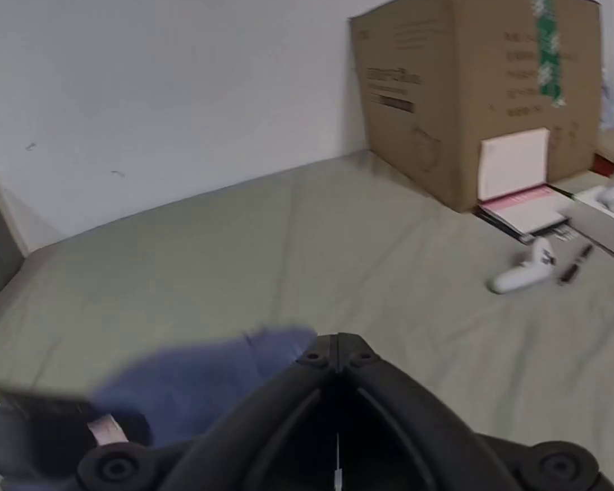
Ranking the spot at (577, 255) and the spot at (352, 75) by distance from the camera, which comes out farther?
the spot at (352, 75)

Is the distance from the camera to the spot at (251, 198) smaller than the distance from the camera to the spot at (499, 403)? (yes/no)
no

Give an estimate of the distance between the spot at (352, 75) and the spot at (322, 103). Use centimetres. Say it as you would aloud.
fifteen centimetres

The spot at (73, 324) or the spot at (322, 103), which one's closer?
the spot at (73, 324)

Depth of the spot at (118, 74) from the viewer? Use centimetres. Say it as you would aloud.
eighty-four centimetres

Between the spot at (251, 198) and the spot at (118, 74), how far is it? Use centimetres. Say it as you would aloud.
sixty-three centimetres

